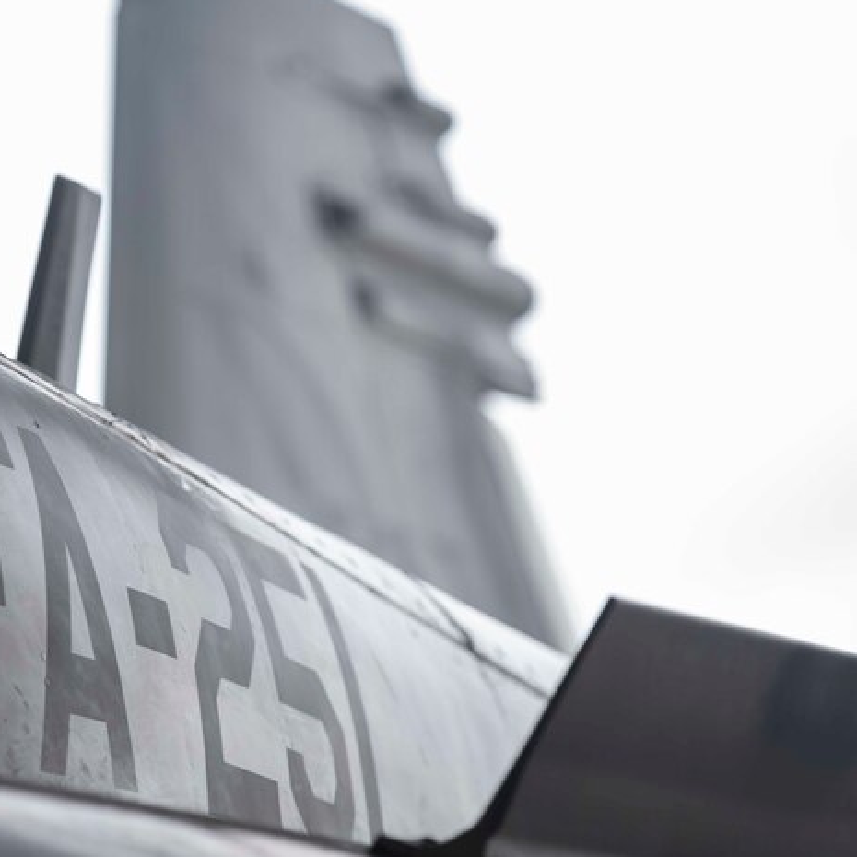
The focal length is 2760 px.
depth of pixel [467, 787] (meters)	3.82
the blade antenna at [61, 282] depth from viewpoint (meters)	4.30
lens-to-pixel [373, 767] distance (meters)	3.52
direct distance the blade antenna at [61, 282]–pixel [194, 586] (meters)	1.14
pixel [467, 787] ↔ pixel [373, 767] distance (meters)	0.35
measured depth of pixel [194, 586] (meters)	3.26
